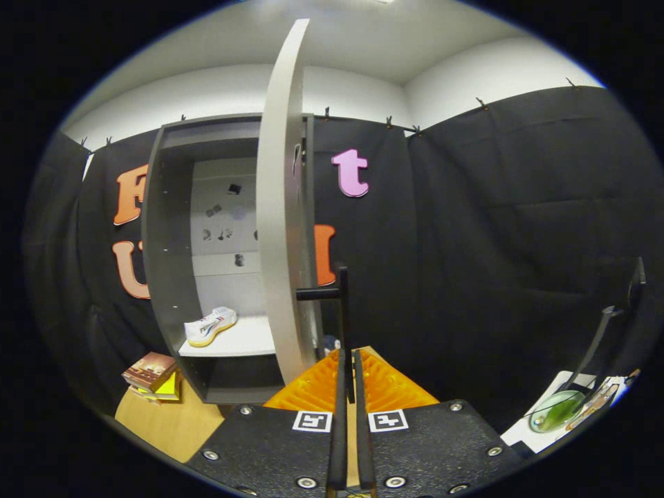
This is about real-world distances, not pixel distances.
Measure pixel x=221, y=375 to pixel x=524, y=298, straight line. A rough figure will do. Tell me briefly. roughly 107 cm
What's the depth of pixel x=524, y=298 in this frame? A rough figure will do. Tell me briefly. About 58 cm.
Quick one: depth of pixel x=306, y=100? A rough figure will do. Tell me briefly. It's roughly 99 cm from the lens.
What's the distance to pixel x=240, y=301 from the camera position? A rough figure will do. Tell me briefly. 68 cm.
